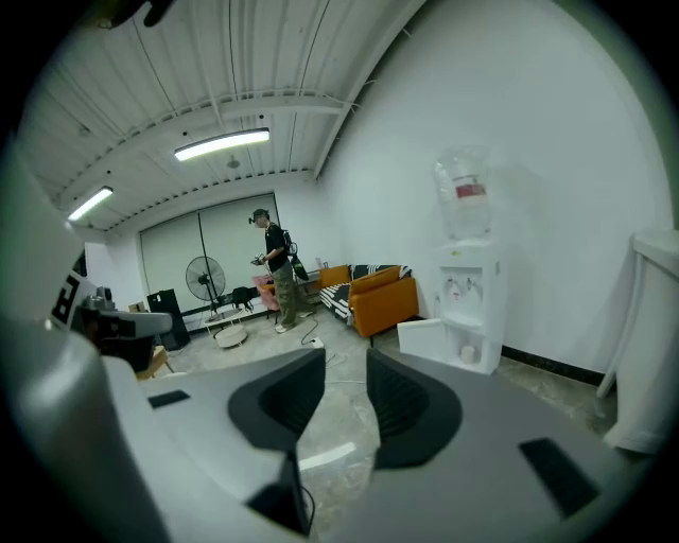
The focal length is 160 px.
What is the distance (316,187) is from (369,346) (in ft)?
11.233

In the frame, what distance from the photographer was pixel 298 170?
3248 millimetres

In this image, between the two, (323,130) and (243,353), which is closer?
(243,353)

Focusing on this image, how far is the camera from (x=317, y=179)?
342.7cm

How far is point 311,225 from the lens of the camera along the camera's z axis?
336.5 cm

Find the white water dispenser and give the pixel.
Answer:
(467, 285)

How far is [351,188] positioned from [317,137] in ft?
3.893

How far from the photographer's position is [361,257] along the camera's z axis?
252.7 cm

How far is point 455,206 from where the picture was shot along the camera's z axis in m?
0.672

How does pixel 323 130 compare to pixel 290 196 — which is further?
pixel 290 196

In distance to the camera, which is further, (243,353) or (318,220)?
(318,220)

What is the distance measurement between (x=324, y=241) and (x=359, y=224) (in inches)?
50.78

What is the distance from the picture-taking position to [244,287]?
305.3 centimetres

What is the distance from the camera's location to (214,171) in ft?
7.279

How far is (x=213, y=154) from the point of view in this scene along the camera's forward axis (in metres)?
1.787

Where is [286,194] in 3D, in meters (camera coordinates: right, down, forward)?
(-1.273, -1.670, 3.219)

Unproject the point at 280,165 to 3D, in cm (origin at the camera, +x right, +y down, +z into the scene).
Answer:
(-133.9, -218.1, 286.2)

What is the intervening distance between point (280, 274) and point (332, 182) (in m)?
2.026
